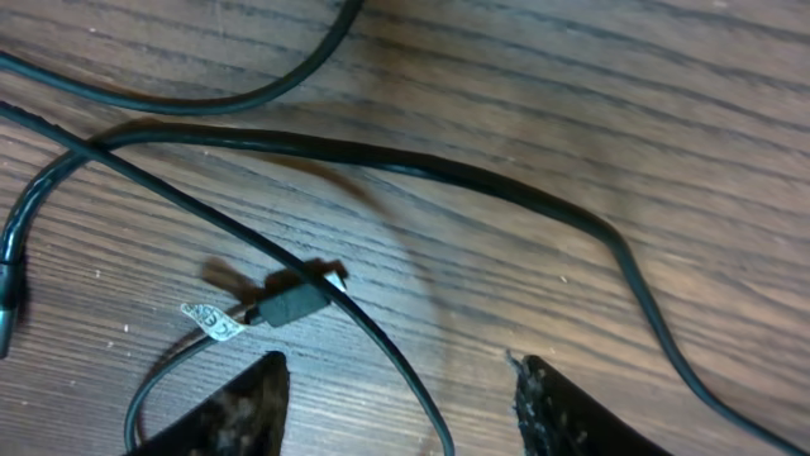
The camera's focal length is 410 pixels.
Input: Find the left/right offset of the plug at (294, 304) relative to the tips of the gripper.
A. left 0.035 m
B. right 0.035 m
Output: A
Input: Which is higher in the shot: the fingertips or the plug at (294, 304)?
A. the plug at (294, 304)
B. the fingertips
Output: A
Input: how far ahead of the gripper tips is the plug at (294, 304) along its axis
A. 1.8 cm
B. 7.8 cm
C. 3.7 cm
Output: C
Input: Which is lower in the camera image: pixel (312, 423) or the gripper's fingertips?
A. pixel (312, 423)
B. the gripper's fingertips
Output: A
